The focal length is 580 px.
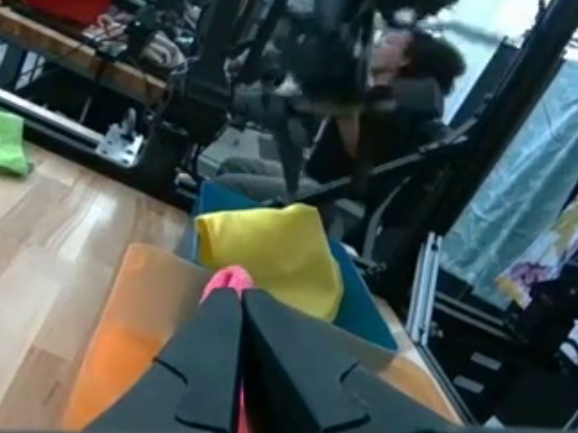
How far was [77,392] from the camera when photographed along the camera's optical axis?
1.117ft

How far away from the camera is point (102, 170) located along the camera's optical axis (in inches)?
28.46

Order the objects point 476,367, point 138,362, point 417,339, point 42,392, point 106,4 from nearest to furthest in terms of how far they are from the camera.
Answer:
point 42,392 → point 138,362 → point 417,339 → point 476,367 → point 106,4

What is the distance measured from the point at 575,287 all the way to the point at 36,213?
715 millimetres

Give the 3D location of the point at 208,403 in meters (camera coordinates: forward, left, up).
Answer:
(0.063, 0.009, -0.021)

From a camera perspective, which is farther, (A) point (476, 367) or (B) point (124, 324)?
(A) point (476, 367)

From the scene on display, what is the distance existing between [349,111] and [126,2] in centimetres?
168.0

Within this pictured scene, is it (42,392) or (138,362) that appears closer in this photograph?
(42,392)

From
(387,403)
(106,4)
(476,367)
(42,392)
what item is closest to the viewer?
(387,403)

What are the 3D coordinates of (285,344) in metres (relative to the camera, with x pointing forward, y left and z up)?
(0.082, 0.001, -0.018)

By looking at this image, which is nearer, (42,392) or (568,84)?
(42,392)

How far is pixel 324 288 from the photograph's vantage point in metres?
0.564

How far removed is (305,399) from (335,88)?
47.3 cm

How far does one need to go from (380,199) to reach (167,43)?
4.209 feet

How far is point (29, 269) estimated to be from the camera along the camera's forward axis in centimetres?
43.6

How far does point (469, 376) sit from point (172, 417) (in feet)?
2.925

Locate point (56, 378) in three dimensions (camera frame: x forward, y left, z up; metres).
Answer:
(0.344, 0.145, -0.102)

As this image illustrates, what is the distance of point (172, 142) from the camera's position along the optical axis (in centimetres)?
73.9

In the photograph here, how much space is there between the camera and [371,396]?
0.068 meters

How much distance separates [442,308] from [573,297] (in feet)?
0.563

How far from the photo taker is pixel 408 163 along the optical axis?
0.778 meters

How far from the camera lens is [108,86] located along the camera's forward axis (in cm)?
170.0

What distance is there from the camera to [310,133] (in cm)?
55.7
